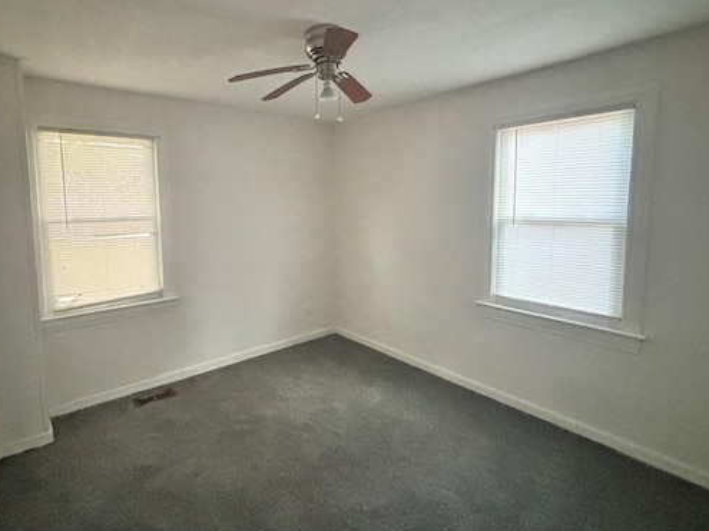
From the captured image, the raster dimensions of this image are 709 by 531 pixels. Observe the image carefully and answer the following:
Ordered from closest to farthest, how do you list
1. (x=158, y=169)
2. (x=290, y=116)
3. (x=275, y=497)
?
(x=275, y=497) < (x=158, y=169) < (x=290, y=116)

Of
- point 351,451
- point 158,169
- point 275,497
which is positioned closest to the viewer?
point 275,497

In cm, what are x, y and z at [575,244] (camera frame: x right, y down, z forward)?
(146, -16, 273)

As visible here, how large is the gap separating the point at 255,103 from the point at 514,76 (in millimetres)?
2086

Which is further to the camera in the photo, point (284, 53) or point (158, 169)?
point (158, 169)

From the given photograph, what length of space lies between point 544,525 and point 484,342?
138 centimetres

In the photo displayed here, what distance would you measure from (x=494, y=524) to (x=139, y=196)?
317 cm

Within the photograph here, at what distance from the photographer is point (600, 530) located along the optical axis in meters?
2.04

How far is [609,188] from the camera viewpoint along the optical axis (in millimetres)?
2521

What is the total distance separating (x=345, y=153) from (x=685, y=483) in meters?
3.52

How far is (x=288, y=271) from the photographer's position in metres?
4.11

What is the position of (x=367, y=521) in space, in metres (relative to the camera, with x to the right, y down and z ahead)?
(0.05, 1.25, 2.02)

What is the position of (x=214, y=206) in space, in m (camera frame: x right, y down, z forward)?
(-1.29, -0.54, 3.43)

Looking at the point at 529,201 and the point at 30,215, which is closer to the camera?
the point at 30,215

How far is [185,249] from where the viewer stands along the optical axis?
3.31m

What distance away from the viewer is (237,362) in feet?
12.4

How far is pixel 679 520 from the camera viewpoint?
2.12 metres

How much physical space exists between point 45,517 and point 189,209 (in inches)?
87.2

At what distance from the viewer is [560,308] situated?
285 cm

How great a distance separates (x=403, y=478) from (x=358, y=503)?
1.07 feet

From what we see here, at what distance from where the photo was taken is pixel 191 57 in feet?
7.18

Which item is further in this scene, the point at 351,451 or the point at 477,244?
the point at 477,244

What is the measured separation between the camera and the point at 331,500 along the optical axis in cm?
214
